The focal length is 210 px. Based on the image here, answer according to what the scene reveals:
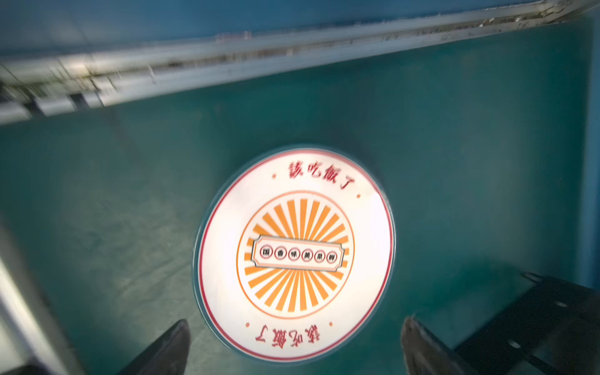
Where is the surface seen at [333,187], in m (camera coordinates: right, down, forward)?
(0.037, -0.017, 0.204)

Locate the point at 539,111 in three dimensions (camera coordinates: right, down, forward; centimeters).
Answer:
(34.2, -12.6, 29.6)

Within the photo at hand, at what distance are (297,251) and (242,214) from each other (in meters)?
0.065

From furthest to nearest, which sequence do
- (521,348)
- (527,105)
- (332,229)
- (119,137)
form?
(527,105)
(521,348)
(332,229)
(119,137)

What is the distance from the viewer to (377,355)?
0.883ft

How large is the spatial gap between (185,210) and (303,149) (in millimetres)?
113

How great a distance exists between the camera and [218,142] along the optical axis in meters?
0.181

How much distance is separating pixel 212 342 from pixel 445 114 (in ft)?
1.141

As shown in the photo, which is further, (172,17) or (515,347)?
(515,347)

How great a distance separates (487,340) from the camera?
0.263 meters

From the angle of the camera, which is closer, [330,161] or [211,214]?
[211,214]

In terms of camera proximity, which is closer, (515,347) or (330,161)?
(330,161)

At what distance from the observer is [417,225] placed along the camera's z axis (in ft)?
0.850

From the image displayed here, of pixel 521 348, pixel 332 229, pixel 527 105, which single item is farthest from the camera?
pixel 527 105

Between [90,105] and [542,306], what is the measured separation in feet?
1.750

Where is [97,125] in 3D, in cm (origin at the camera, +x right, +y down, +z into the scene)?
(-14.6, -5.6, 15.5)

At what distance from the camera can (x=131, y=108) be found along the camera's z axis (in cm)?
16.0

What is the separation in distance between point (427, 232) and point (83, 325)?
35.7 cm

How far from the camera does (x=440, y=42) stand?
0.765 feet

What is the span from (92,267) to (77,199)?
0.051 metres

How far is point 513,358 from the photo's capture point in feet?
0.775

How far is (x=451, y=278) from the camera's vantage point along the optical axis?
0.288 metres

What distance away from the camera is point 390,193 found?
241 millimetres
